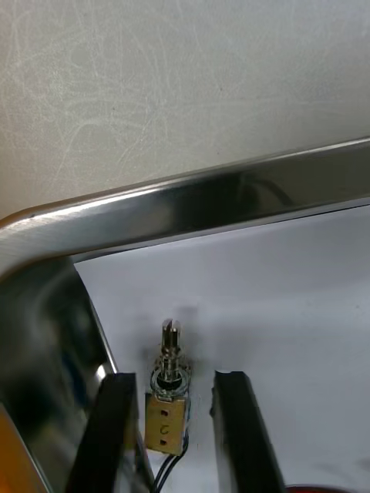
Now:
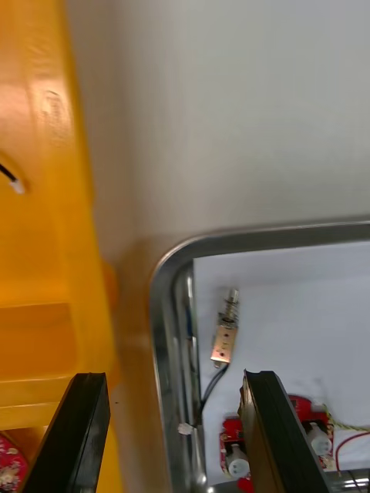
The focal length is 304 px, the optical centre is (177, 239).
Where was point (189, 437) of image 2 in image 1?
out of view
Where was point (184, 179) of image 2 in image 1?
[25, 100]
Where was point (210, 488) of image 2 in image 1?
out of view
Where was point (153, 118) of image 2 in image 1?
out of view
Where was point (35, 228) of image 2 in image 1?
out of view
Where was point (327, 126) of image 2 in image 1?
out of view
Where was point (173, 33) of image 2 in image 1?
out of view
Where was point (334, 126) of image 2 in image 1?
out of view
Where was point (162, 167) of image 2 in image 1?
out of view
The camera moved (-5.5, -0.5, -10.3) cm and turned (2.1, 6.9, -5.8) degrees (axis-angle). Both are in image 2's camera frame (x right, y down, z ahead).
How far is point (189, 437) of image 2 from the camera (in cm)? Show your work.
Same point in image 1: out of view, so can't triangulate
Depth by eye ≈ 23.0 cm
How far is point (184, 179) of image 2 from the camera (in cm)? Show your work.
Same point in image 1: (25, 100)
Lens distortion: small
Corrected for the turn = (25, 100) rotated by (-2.1, -6.9, 5.8) degrees = (-5, 87)
Disparity in x = -5 - 184 = -189 px
Pixels from centre = -5 - 177 = -182 px
Depth = (focal length * move right - pixels from centre * move ahead) / disparity = (304 * (-5.5) - (-182) * (-10.3)) / (-189) = (-1672 - 1874.6) / (-189) = -3546.6 / (-189) = 18.8 cm
